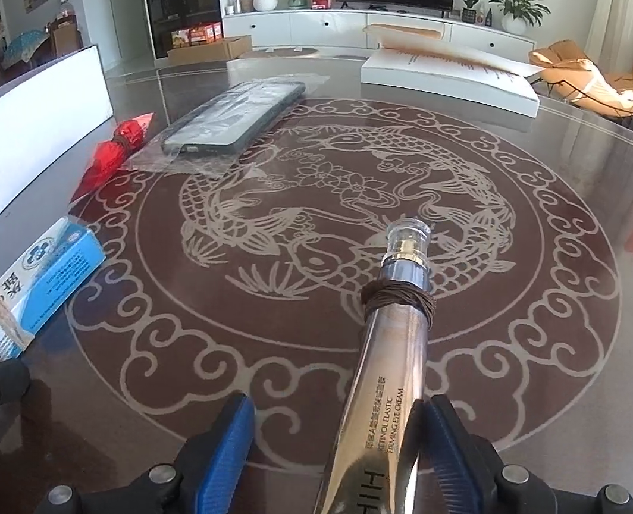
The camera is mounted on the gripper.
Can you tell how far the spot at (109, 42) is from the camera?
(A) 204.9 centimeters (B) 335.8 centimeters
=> B
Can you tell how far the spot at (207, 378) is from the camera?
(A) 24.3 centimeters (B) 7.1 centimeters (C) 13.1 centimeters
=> C
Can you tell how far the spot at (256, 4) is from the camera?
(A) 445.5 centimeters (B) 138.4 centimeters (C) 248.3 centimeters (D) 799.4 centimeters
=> C
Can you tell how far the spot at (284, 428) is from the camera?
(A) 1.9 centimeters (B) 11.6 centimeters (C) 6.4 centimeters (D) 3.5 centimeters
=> B
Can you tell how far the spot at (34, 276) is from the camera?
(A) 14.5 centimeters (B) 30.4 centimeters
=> A
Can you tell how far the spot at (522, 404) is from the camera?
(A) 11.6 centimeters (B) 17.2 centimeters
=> A
